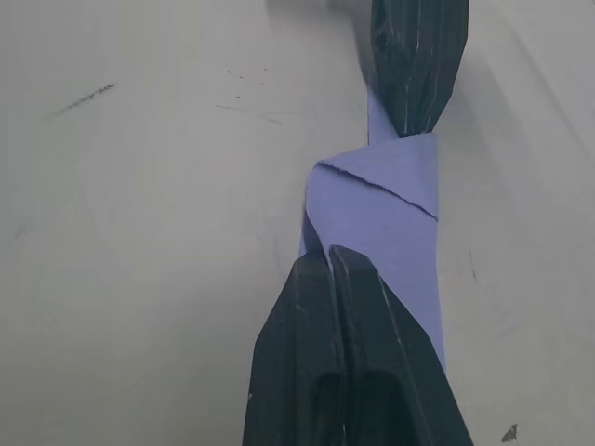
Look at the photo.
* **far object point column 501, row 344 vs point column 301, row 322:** Point column 501, row 344.
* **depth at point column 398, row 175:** 4.9 in.
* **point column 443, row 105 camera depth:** 5.4 in.
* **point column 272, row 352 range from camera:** 2.5 in.
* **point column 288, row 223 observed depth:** 4.9 in.
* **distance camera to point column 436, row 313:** 4.6 in.
